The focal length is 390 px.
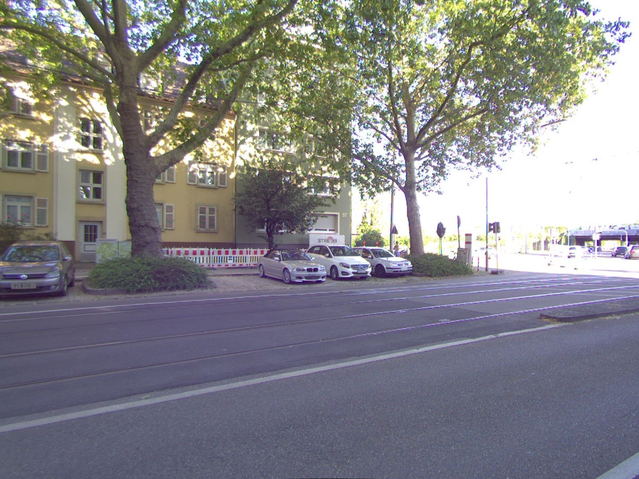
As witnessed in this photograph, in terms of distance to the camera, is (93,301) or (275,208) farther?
(275,208)

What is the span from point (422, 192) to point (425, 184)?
515 millimetres

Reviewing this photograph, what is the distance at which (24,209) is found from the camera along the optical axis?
22.4 metres

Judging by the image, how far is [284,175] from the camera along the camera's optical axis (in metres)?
25.6

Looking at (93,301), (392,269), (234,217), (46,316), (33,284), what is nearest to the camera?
(46,316)

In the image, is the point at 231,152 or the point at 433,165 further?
the point at 231,152

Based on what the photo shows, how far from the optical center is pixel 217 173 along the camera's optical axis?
27.7 metres

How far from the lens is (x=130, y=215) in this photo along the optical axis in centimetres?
1421

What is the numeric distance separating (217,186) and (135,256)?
570 inches

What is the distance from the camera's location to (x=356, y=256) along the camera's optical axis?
1808 cm

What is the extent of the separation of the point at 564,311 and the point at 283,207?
18.4m

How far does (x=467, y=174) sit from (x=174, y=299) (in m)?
21.9

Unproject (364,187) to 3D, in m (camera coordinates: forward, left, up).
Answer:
(23.98, -2.75, 3.08)

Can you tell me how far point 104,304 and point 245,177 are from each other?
2017cm

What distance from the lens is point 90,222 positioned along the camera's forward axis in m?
23.8

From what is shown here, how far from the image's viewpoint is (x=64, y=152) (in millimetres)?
22979

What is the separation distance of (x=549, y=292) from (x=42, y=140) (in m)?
25.9

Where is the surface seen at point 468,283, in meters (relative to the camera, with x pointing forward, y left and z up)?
(13.99, -5.37, -1.52)

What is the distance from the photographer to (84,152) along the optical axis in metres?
23.6

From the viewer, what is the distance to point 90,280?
12943mm

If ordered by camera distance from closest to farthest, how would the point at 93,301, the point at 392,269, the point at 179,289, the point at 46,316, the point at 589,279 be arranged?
the point at 46,316, the point at 93,301, the point at 179,289, the point at 589,279, the point at 392,269

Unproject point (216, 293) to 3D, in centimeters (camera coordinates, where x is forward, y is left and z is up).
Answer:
(1133, 294, -148)

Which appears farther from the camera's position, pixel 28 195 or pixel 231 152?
pixel 231 152
